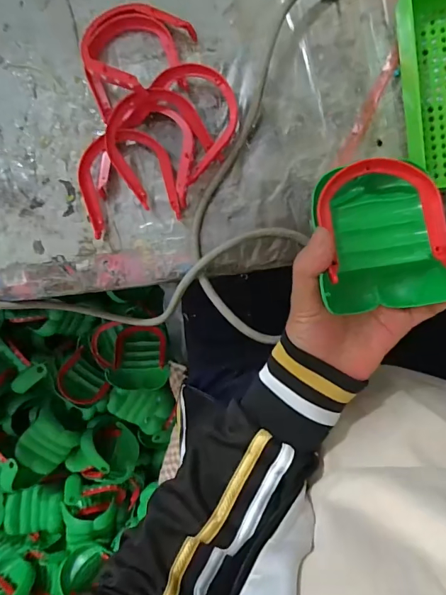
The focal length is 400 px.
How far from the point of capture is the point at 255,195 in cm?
31.7

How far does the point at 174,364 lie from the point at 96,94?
1.187 feet

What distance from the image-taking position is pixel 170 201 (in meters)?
0.320

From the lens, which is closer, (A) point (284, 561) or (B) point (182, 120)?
(A) point (284, 561)

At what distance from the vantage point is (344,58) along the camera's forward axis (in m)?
0.307

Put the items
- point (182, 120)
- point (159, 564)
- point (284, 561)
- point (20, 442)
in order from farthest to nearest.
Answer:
point (20, 442), point (182, 120), point (159, 564), point (284, 561)

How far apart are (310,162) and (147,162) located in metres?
0.129

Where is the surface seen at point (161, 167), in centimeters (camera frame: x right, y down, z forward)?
(-4.9, -10.3, 31.9)

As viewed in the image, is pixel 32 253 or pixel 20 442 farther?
pixel 20 442

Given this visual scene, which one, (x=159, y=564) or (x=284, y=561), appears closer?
(x=284, y=561)

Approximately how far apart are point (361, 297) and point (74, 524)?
2.030 ft

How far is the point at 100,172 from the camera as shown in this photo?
0.320 metres

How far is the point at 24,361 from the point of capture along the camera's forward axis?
618 millimetres

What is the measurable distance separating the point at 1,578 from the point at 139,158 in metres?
0.732

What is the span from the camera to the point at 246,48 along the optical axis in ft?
1.026

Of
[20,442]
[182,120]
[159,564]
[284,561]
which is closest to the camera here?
[284,561]

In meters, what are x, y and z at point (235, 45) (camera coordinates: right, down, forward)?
(0.010, -0.199, 0.314)

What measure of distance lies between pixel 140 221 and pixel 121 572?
25.4 cm

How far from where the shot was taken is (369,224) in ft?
0.889

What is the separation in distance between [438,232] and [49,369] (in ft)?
1.869

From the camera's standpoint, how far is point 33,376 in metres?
0.619

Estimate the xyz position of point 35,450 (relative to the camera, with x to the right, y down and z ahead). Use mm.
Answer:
(-292, 239, 641)

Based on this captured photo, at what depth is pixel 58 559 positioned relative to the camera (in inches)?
26.19
